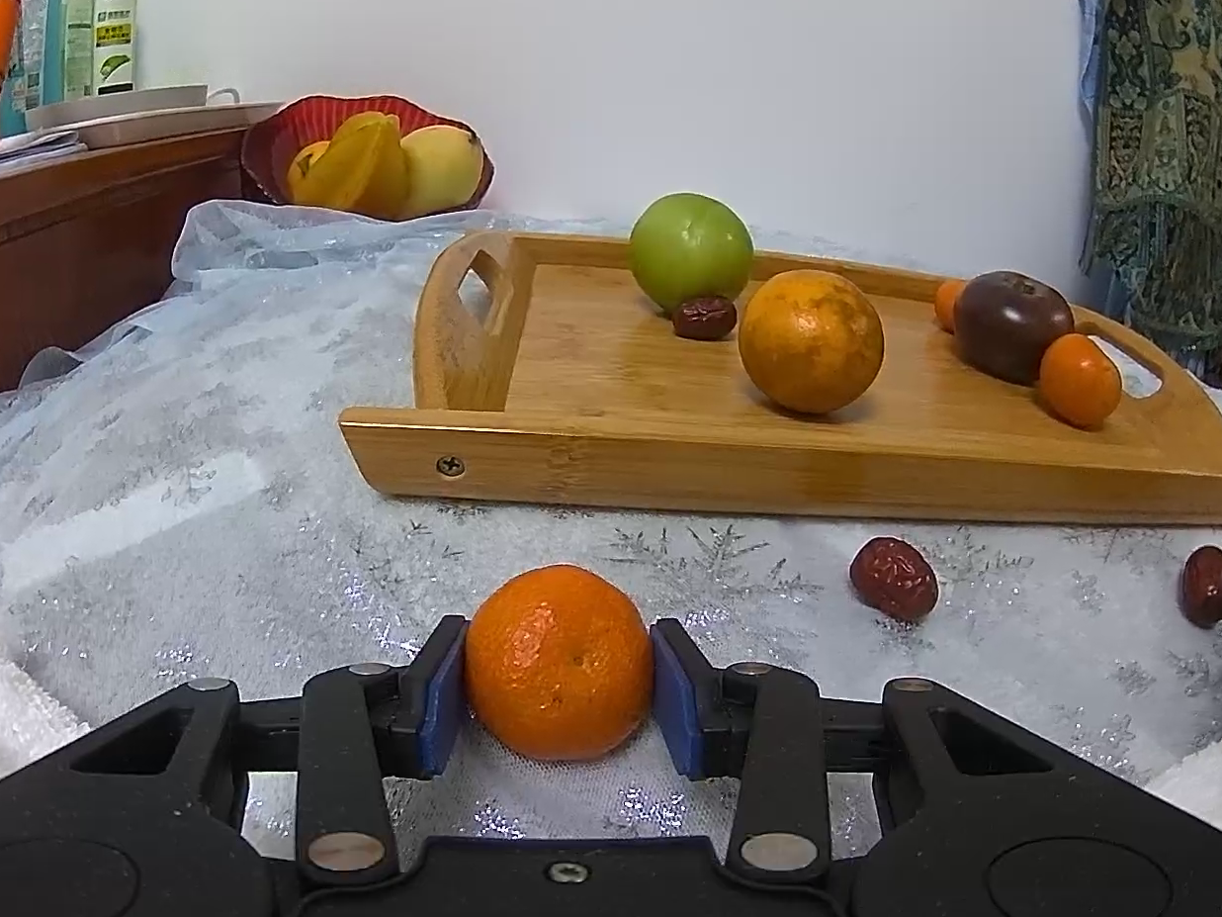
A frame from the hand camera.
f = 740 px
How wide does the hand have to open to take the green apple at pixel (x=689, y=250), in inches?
2.3
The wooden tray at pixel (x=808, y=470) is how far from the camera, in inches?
8.3
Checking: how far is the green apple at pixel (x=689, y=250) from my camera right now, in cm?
32.6
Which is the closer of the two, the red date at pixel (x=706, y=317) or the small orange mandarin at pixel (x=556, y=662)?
small orange mandarin
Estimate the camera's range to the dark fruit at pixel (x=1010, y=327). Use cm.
30.4
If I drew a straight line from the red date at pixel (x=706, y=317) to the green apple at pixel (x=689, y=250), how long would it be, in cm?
3.3
